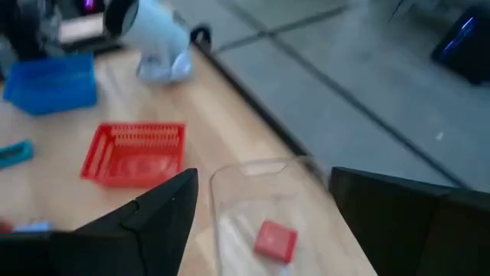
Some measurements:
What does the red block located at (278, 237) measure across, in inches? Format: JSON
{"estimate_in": 2}
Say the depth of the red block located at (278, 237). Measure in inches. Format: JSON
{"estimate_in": 15}
